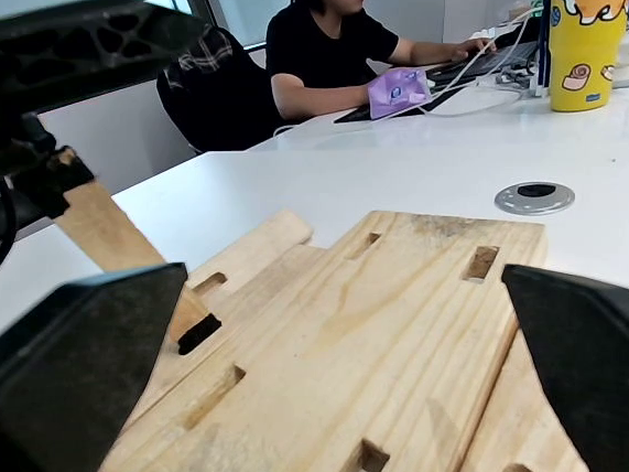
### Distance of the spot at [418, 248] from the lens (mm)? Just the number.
222

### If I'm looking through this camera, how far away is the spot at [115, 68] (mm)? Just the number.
130

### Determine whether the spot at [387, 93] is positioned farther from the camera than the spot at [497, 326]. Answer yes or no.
yes

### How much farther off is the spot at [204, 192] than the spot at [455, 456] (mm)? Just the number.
465

